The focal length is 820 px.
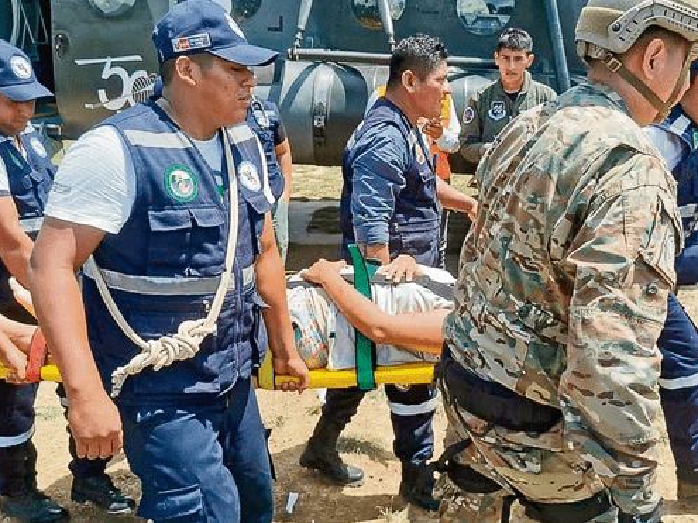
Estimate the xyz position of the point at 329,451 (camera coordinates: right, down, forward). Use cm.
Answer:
(-9, 88, 379)

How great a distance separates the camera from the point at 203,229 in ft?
7.47

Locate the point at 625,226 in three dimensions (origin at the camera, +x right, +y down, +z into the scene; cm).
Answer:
(59, -8, 172)

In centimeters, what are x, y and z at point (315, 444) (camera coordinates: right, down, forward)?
(-16, 85, 379)

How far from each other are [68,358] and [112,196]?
426 mm

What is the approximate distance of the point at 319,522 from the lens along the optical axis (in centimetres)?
355

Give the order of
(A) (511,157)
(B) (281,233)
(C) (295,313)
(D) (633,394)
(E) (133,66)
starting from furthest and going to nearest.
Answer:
(E) (133,66) → (B) (281,233) → (C) (295,313) → (A) (511,157) → (D) (633,394)

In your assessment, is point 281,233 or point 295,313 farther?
point 281,233

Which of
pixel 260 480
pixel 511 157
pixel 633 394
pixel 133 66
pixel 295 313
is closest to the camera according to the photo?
pixel 633 394

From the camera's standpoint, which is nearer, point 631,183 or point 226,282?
point 631,183

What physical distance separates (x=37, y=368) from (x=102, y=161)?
1.07 meters

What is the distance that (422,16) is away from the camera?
6798mm

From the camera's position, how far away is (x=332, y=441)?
12.4ft

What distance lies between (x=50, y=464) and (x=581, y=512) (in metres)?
2.87

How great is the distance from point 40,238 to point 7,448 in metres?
1.76

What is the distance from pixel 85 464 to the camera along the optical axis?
11.9 feet

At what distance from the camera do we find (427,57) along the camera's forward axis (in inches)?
144

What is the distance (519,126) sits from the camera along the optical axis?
2.09 meters

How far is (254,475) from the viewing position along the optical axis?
2620 millimetres

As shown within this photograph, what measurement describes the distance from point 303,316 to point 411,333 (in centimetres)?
42

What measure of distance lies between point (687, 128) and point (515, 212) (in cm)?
169

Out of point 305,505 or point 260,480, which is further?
point 305,505

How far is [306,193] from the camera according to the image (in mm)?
9806
